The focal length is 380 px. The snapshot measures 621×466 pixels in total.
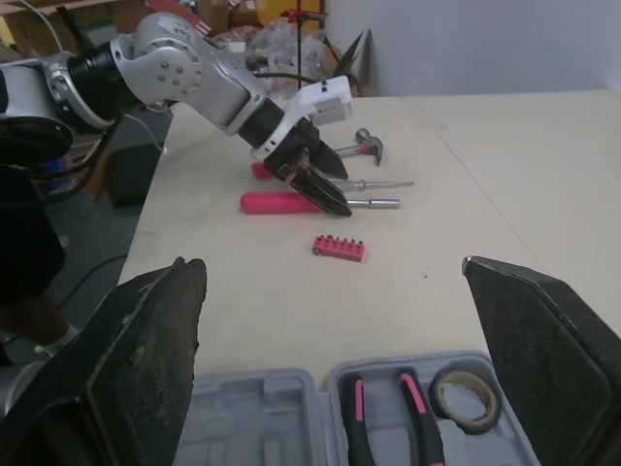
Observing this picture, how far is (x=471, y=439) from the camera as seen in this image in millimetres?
237

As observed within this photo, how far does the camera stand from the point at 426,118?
1.949ft

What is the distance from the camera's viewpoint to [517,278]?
7.8cm

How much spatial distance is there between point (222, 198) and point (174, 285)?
365mm

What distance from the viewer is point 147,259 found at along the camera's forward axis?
1.191 ft

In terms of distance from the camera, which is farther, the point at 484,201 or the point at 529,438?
the point at 484,201

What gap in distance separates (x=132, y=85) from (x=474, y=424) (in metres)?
0.364

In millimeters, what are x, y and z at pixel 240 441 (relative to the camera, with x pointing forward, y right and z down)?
(236, -44, 129)

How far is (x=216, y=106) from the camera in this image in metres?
0.351

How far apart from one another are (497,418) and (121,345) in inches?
10.24

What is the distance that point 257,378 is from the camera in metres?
0.260

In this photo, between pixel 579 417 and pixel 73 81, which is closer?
pixel 579 417

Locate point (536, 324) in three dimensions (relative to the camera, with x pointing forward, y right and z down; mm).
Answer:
(71, 43, 17)

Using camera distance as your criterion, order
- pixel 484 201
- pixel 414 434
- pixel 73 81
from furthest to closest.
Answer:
pixel 484 201 > pixel 73 81 > pixel 414 434

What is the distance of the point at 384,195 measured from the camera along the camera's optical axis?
1.442 feet

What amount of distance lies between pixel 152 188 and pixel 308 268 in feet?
0.743

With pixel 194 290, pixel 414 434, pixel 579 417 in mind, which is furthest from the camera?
pixel 414 434

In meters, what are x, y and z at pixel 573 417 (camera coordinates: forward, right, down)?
(0.062, 0.044, 0.030)

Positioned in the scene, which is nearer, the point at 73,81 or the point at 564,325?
the point at 564,325

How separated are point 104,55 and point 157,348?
32.9cm

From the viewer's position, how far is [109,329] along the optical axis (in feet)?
0.201

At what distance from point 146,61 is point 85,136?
104 mm

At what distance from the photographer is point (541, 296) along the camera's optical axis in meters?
0.071
